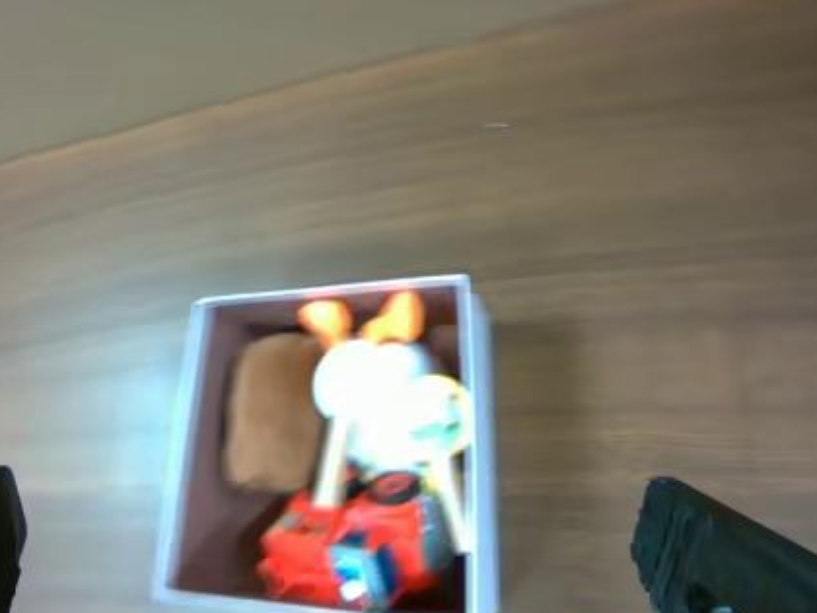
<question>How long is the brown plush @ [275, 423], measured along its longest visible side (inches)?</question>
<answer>3.9 inches</answer>
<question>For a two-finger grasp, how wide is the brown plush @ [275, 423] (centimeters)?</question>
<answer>6.2 centimeters</answer>
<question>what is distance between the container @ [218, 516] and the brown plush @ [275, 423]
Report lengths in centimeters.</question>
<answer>8.8 centimeters</answer>
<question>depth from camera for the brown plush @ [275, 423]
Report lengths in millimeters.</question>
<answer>399 millimeters</answer>
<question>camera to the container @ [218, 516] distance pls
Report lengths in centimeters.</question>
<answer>42.9 centimeters</answer>
